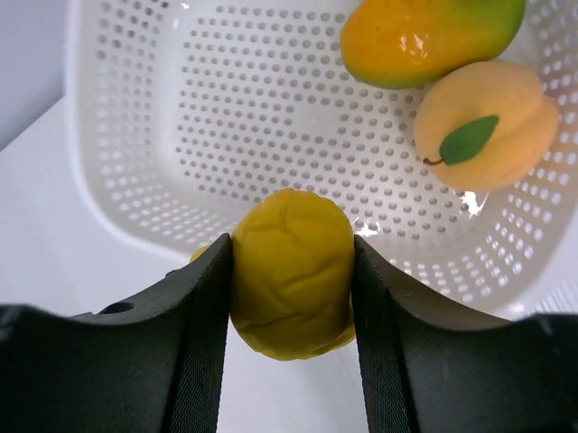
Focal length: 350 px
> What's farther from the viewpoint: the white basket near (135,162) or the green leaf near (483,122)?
That's the white basket.
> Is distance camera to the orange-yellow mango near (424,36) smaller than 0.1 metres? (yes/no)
No
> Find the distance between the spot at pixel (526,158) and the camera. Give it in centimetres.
About 19.7 centimetres from the camera.
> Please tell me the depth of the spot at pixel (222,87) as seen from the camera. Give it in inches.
12.3 inches, roughly.
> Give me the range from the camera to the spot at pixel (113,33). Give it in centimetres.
Roughly 27.6 centimetres.
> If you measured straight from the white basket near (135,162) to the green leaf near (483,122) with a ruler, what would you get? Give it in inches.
Close to 11.1 inches.
